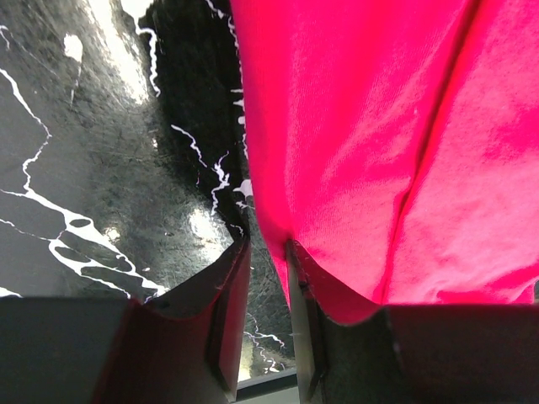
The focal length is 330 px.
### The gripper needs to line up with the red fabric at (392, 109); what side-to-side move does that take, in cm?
right by 4.3

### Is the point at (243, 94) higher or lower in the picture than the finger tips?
higher

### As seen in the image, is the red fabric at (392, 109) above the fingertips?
yes

